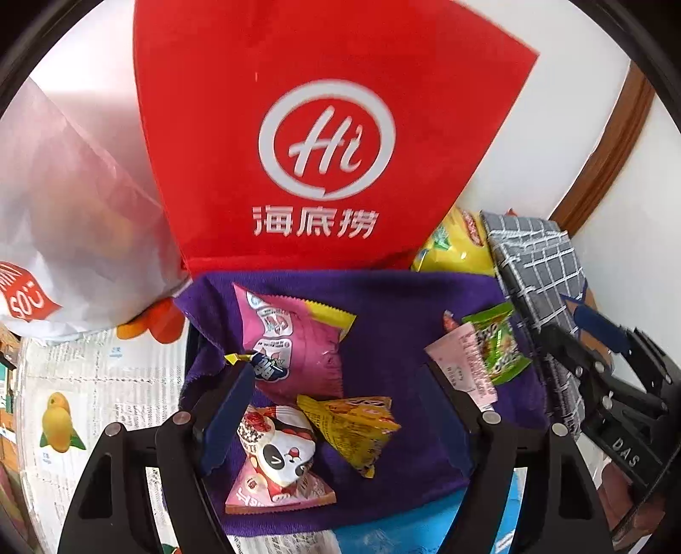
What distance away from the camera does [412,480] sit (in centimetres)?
17.5

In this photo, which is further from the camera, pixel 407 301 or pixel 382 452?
pixel 407 301

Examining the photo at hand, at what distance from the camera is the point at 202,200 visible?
154mm

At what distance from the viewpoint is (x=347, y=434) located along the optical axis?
145 millimetres

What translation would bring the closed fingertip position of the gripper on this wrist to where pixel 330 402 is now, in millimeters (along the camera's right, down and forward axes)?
(-3, 35, 32)

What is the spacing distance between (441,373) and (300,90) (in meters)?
0.15

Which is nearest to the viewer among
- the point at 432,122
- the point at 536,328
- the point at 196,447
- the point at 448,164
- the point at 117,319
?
the point at 196,447

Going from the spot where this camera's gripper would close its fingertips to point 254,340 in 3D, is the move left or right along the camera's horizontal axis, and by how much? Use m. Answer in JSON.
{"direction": "left", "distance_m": 0.052}

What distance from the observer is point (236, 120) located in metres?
0.11

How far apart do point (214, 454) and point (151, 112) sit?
0.539ft

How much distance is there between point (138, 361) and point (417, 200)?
27.9 cm

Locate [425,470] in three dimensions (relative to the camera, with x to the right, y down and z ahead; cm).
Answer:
(7.9, 15.2, 18.2)

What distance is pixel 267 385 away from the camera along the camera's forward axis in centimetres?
16.1

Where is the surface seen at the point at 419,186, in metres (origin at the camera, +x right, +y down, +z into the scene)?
(0.061, -0.081, 0.174)

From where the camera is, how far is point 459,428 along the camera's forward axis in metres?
0.07

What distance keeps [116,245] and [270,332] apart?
14.3cm

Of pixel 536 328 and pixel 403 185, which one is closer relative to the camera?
pixel 403 185

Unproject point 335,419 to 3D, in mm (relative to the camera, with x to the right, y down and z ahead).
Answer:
(0, 76, 148)

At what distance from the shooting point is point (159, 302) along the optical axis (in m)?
0.22

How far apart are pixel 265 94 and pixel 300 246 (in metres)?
0.13

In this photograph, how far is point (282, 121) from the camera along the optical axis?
120 millimetres

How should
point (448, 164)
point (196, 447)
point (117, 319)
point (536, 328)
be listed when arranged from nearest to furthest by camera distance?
point (196, 447) < point (448, 164) < point (117, 319) < point (536, 328)

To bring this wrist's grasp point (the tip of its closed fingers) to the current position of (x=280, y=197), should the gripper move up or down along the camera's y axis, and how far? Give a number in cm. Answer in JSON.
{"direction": "up", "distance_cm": 10.2}

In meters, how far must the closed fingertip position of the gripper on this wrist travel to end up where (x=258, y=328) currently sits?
0.06

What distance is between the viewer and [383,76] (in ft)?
0.34
